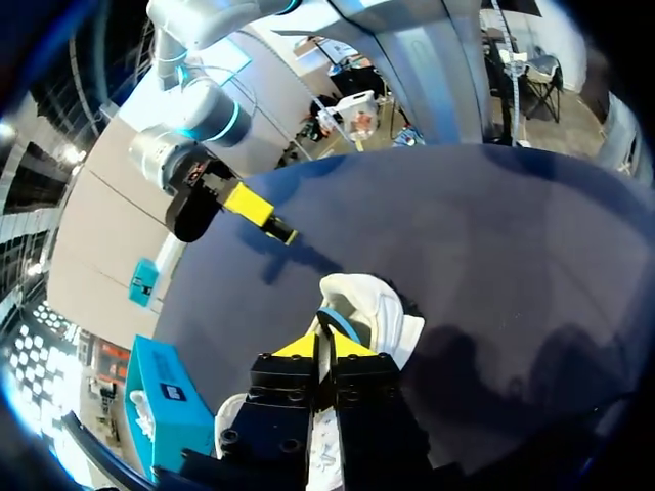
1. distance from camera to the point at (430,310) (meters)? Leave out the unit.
0.22
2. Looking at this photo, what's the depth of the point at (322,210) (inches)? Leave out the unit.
16
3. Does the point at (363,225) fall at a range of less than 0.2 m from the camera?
No.
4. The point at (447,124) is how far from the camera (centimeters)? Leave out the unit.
50
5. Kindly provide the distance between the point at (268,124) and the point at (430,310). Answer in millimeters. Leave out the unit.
2479
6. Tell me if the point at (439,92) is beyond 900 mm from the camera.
No.
